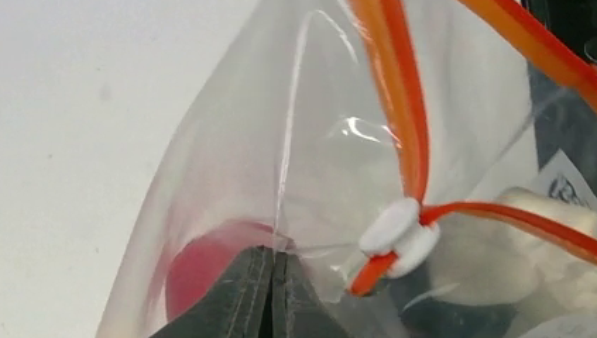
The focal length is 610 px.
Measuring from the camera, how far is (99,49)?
0.58 metres

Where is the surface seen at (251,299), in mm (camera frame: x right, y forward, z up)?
(-8, 106, -23)

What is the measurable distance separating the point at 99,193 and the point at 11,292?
9.4 cm

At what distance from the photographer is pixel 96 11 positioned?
0.62 metres

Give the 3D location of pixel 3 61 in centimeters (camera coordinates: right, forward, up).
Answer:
(-29.2, 60.5, 10.7)

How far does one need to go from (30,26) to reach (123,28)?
0.379 feet

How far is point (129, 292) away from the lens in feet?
1.34

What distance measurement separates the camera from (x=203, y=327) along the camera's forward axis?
9.2 centimetres

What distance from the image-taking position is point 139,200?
456 millimetres

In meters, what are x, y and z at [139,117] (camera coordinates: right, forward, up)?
(-0.133, 0.510, 0.043)

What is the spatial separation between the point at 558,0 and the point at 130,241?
0.36 metres

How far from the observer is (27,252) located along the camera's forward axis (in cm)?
45.1

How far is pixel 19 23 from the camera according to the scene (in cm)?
63.9

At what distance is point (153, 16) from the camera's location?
0.59 metres

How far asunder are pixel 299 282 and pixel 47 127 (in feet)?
1.55

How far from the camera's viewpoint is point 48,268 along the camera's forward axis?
0.44 metres

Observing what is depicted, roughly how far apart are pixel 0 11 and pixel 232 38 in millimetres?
294
